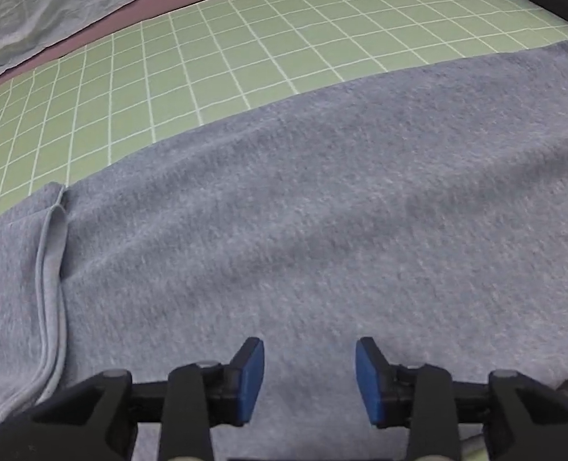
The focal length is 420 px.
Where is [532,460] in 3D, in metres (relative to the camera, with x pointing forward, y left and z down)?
(0.049, -0.037, 0.035)

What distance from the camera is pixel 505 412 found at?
0.220ft

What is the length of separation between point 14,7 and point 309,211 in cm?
51.0

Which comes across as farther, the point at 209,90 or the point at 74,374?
the point at 209,90

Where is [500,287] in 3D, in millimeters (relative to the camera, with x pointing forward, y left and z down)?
(189, -107, 28)

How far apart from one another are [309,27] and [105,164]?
24.4 centimetres

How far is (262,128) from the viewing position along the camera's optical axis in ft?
0.884

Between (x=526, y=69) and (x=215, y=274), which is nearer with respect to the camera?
(x=215, y=274)

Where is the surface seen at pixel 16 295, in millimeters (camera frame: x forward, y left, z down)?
(210, 157, 37)

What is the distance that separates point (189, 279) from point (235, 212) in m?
0.047

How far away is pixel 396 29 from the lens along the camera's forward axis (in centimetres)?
37.4

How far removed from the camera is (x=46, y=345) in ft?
0.658

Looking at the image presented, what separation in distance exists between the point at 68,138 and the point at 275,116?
200mm

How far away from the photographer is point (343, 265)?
0.212m

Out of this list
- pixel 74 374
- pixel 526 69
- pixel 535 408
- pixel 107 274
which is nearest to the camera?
pixel 535 408

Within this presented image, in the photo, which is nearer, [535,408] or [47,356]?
[535,408]

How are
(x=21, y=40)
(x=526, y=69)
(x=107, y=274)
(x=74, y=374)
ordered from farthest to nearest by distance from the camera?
(x=21, y=40) > (x=526, y=69) > (x=107, y=274) > (x=74, y=374)

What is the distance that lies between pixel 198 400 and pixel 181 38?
44.3 centimetres

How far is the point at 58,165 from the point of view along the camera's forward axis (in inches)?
12.55

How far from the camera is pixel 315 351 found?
185mm

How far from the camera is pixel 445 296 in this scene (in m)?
0.192

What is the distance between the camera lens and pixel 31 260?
218 mm

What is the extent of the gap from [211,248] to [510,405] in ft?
0.582
